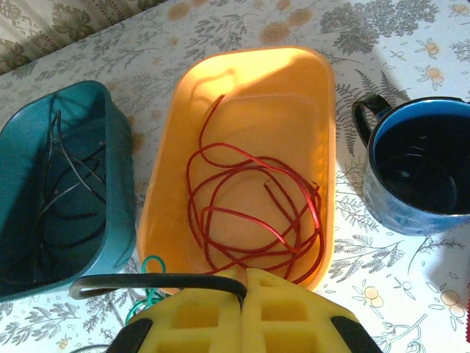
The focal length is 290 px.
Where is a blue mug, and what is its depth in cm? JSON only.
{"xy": [416, 168], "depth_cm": 26.2}
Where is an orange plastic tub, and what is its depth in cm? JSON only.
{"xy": [275, 112], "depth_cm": 33.3}
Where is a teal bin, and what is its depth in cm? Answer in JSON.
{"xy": [46, 253], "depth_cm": 34.6}
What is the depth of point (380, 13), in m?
0.35
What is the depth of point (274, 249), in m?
0.28
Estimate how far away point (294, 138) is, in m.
0.31
